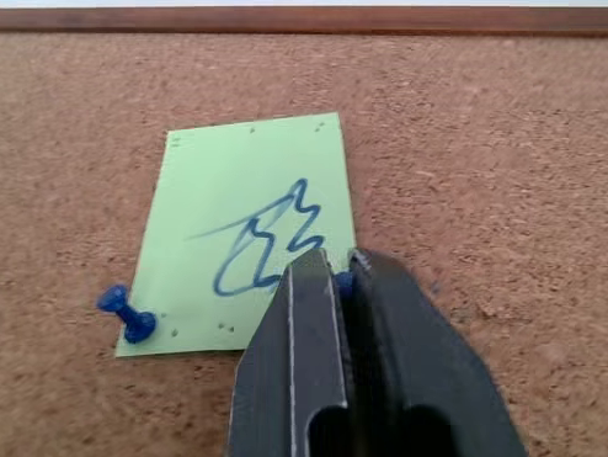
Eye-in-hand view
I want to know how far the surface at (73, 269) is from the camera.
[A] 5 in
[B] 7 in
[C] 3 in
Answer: A
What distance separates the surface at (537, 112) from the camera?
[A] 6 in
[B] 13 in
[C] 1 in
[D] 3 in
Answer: A
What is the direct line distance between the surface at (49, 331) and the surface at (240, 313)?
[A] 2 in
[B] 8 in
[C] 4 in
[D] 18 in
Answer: A
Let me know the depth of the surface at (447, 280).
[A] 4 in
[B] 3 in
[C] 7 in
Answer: A
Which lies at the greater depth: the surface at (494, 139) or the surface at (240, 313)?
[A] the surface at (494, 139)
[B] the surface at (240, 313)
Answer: A
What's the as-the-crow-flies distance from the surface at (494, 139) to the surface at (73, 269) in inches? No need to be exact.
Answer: 5 in
